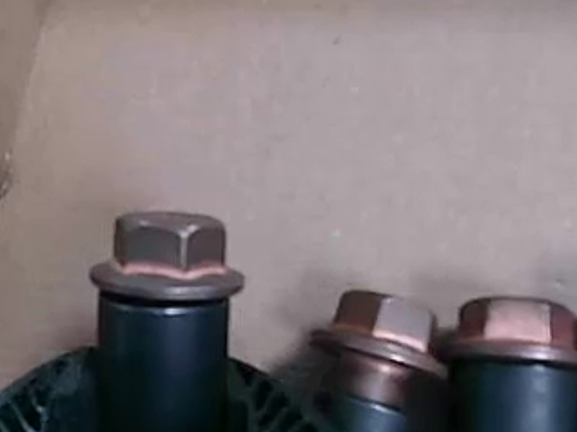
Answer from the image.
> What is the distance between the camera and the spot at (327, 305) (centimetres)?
16.3
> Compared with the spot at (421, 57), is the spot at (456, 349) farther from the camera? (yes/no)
no
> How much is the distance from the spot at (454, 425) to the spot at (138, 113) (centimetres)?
9.4
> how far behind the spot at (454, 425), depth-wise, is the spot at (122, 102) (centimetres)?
4.3
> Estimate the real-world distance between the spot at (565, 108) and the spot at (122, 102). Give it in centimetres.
9.2
